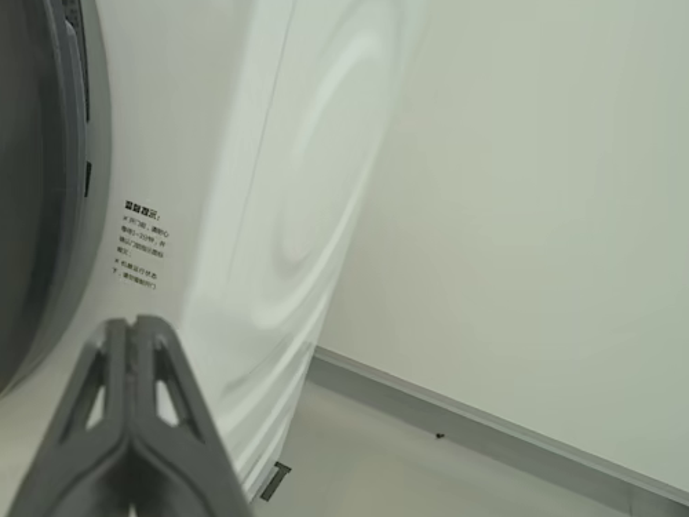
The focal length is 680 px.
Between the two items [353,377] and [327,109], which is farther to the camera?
[353,377]

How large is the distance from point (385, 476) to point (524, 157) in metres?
0.440

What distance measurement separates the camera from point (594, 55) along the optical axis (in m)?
0.864

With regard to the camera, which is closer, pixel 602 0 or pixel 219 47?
pixel 219 47

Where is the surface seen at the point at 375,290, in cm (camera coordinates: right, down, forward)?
(3.9, 4.5, 99.9)

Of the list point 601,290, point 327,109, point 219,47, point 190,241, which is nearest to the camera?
point 219,47

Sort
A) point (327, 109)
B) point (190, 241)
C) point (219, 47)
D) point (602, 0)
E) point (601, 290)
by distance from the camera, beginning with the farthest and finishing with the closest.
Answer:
point (601, 290)
point (602, 0)
point (327, 109)
point (190, 241)
point (219, 47)

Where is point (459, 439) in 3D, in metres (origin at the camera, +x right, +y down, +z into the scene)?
(0.158, 0.264, 1.083)

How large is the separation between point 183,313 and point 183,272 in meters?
0.025

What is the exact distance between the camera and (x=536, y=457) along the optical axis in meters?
1.109

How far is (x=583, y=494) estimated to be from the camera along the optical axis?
105.9cm

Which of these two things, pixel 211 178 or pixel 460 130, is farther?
pixel 460 130

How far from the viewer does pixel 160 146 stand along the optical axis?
0.331 metres

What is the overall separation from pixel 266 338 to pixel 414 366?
0.503 metres

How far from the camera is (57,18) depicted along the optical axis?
289 mm

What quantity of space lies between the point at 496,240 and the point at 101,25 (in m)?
0.707

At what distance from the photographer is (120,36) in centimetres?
31.8

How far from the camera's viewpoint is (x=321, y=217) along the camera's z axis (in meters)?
0.578

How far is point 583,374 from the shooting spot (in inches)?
39.15

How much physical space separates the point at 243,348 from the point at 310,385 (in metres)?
0.600

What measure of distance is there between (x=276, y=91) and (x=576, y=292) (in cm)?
68.6

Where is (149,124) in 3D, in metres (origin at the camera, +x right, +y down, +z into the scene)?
(-0.095, -0.067, 0.328)

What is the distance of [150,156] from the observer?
0.334 metres
